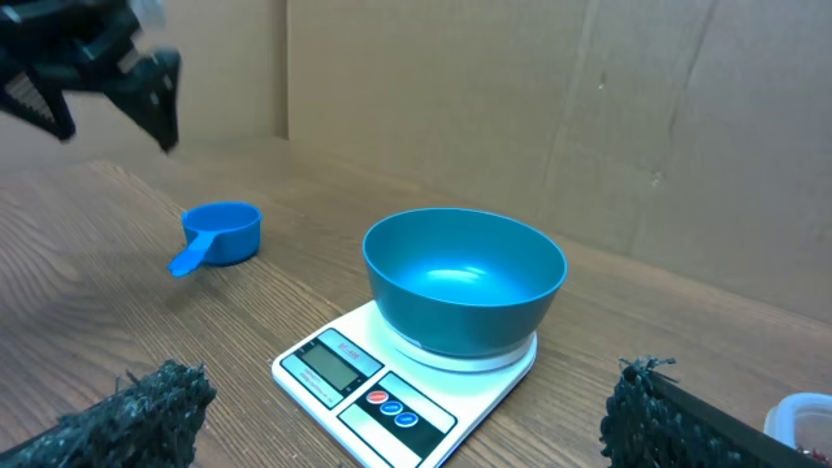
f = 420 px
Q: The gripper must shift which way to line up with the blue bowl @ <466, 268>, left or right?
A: Right!
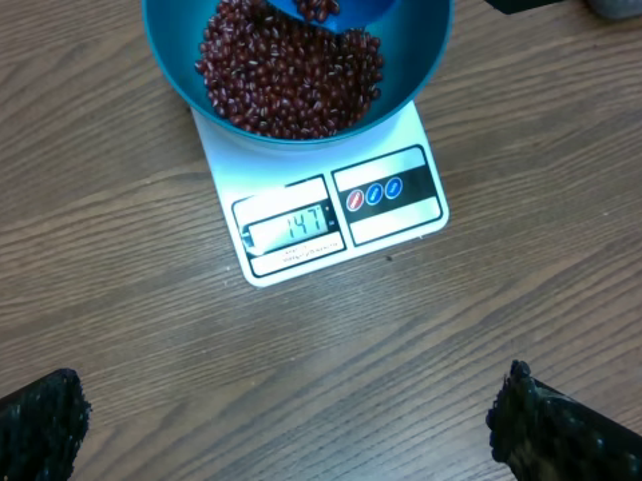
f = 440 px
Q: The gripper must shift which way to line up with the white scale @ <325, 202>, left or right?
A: Right!
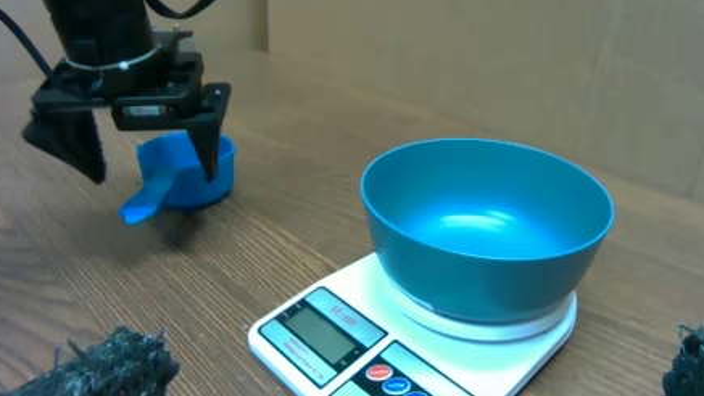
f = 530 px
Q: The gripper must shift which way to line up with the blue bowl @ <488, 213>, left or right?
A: Right!
